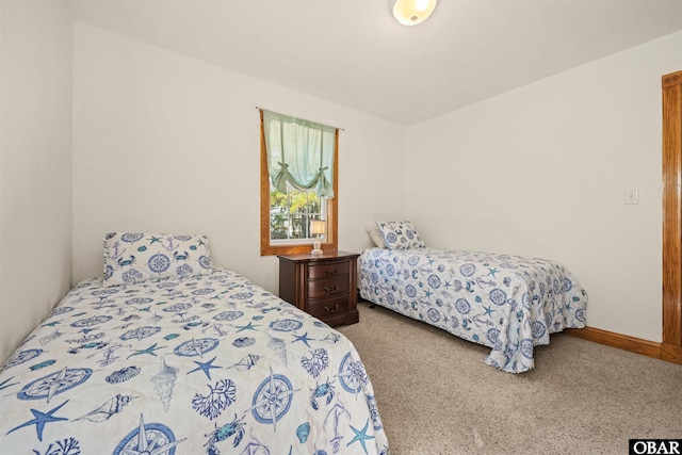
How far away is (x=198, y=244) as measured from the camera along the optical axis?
6.78 ft

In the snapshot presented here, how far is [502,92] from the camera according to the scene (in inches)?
117

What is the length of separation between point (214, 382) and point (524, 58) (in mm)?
3200

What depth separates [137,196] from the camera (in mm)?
2186

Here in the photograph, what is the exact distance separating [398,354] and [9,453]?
206 centimetres

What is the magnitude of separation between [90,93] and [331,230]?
2.48 metres

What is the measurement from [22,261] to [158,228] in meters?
1.20

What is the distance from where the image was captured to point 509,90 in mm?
2922

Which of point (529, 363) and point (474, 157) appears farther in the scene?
point (474, 157)

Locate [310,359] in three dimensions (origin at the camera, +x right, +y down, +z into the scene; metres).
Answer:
(-0.10, 0.45, 0.89)

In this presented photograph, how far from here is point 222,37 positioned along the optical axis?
2.13 metres

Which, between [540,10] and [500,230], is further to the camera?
[500,230]

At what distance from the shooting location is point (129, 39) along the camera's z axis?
2.15 m

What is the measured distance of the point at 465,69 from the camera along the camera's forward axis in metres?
2.54

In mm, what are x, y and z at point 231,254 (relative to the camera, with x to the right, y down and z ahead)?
(-1080, 263, 2617)

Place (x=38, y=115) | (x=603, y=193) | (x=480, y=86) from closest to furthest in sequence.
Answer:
(x=38, y=115)
(x=603, y=193)
(x=480, y=86)

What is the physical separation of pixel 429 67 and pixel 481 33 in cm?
53

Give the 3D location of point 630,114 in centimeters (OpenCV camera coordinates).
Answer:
(243, -95, 222)

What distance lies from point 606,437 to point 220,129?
11.2 feet

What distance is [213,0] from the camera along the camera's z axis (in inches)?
69.2

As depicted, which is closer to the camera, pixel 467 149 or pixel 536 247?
pixel 536 247

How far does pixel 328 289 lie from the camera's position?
8.67ft

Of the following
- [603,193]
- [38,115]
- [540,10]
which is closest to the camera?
[38,115]
